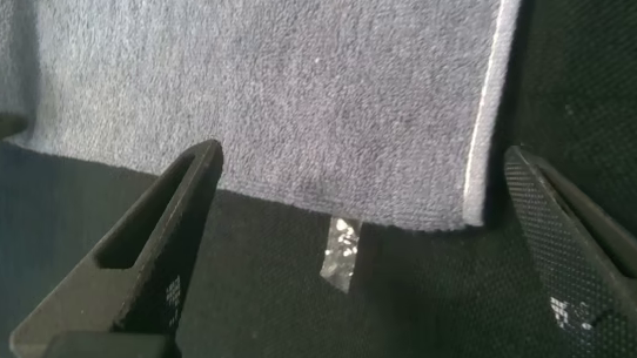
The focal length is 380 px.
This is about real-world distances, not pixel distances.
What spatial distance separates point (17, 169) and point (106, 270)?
27.8cm

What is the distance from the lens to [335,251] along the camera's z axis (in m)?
0.154

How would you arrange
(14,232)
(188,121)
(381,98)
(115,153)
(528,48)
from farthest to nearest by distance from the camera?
(14,232) > (115,153) > (188,121) > (381,98) > (528,48)

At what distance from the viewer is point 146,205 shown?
0.095 m

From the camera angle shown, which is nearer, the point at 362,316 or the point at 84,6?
the point at 362,316

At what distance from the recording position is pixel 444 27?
0.418ft

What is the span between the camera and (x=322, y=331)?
6.24 inches

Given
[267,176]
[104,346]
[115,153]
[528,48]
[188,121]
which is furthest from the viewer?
[115,153]

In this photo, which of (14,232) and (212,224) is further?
(14,232)

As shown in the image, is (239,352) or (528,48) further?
(239,352)

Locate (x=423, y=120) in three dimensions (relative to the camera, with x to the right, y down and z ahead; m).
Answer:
(0.037, -0.020, 0.131)

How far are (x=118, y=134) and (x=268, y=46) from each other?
0.364 feet

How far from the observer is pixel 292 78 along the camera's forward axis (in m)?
0.157

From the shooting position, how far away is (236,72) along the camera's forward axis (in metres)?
0.171

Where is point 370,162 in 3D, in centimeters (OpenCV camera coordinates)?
(1.9, -0.6, 14.1)

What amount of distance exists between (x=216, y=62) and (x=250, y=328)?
0.124 m

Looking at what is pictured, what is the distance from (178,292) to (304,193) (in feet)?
0.237

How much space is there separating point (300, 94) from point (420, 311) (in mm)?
95

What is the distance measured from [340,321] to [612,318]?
0.325ft

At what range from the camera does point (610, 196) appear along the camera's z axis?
108 mm

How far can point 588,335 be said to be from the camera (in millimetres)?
81

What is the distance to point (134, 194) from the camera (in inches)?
8.46

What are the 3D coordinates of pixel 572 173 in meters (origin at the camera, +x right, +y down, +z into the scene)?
(0.077, -0.002, 0.112)
